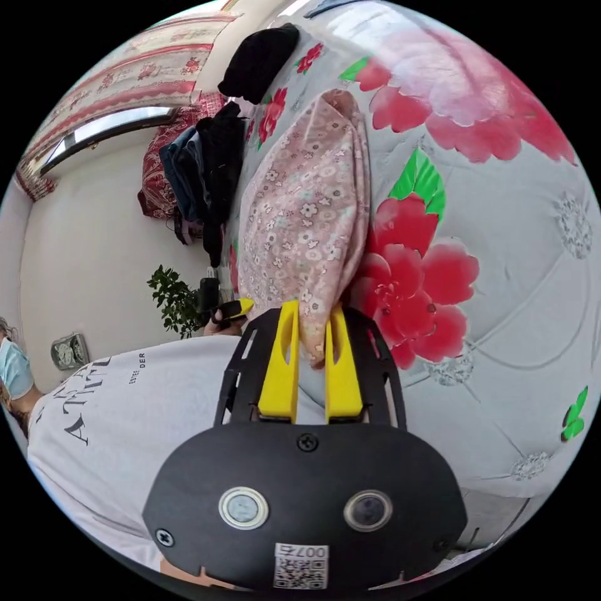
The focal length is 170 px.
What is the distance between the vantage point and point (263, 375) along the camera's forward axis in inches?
2.81

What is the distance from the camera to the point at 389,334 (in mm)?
113

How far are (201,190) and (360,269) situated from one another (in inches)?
23.53

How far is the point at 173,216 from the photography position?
0.94 m

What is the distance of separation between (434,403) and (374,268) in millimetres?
100

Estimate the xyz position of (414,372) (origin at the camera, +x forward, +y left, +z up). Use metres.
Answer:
(0.096, -0.074, -0.043)

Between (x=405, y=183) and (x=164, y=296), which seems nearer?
(x=405, y=183)

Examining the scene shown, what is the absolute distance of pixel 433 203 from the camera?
0.233 ft

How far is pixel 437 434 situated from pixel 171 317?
1.03 m

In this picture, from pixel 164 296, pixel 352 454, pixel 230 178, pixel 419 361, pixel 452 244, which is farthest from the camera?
pixel 164 296

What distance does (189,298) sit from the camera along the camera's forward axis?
786 mm

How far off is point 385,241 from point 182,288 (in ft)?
3.16

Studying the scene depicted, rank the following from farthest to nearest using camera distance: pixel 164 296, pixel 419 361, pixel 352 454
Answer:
pixel 164 296 > pixel 419 361 > pixel 352 454

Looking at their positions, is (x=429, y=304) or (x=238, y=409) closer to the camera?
(x=238, y=409)

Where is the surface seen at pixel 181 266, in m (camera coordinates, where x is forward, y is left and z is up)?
(1.109, 0.893, 0.304)

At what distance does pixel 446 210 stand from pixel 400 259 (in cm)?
4.1

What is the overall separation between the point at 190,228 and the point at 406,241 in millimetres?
1287

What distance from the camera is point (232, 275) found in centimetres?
63.1

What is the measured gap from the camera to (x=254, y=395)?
64mm

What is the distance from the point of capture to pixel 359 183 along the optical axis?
3.89 inches

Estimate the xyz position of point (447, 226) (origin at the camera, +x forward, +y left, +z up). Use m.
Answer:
(0.068, -0.077, 0.043)

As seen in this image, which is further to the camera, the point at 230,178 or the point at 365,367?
the point at 230,178

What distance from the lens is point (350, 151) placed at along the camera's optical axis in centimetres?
9.3
